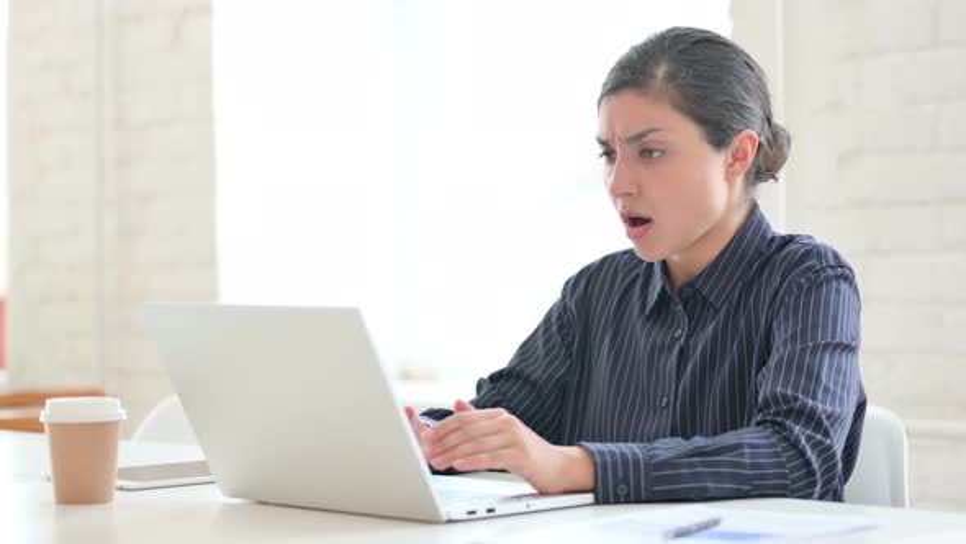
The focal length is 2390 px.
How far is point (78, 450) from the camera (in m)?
2.631
